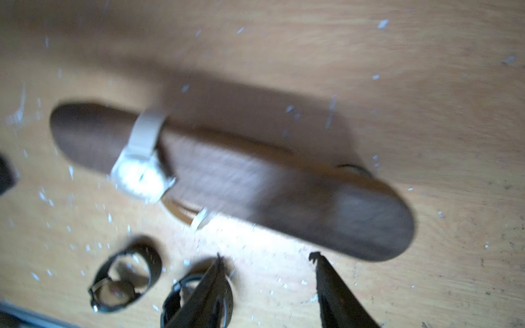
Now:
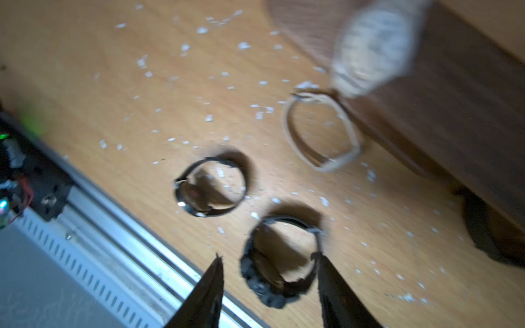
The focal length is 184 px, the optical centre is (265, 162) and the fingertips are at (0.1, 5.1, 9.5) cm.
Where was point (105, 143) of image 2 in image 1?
[37, 275]
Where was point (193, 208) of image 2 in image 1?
[108, 308]
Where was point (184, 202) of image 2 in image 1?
[97, 307]
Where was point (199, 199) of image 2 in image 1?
[124, 291]
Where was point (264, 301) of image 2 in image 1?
out of view
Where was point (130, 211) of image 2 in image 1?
[77, 326]
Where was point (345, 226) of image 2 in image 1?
[245, 260]
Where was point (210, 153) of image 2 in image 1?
[121, 247]
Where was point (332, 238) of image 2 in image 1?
[241, 274]
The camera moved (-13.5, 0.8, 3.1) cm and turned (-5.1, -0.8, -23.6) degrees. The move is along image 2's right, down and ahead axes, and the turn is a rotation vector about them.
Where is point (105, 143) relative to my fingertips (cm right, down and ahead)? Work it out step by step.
Match in image 1: (37, 275)
Lens distortion: small
Corrected for the turn = (37, 275) rotated by (5.1, 0.8, 23.6) degrees = (28, 159)
Parallax in x = 28 - 105 = -77 px
Pixels from centre = 28 - 265 = -237 px
Depth = (focal length * move right - pixels from centre * move ahead) / parallax = (184 * (-13.5) - (-237) * 3.1) / (-77) = (-2484 - (-734.7)) / (-77) = -1749.3 / (-77) = 22.7 cm
Right of the camera: about -19.9 cm
Down from the camera: about -2.2 cm
From the fingertips = (right, down, depth) - fingertips = (-19.9, -2.2, 22.7) - (0.1, 5.1, 9.5) = (-20.0, -7.3, 13.2) cm
Between the fingers? no
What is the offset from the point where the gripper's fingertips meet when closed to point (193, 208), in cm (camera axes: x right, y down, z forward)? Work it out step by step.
Match in image 1: (108, 308)
Lens distortion: small
Corrected for the turn = (108, 308) rotated by (5.1, 0.8, 23.6) degrees = (80, 214)
Parallax in x = 80 - 193 = -113 px
Pixels from centre = 80 - 265 = -185 px
Depth = (focal length * move right - pixels from centre * move ahead) / parallax = (184 * (-13.5) - (-185) * 3.1) / (-113) = (-2484 - (-573.5)) / (-113) = -1910.5 / (-113) = 16.9 cm
Right of the camera: about -6.7 cm
Down from the camera: about 4.0 cm
From the fingertips = (right, down, depth) - fingertips = (-6.7, 4.0, 16.9) - (0.1, 5.1, 9.5) = (-6.8, -1.1, 7.4) cm
Between the fingers? no
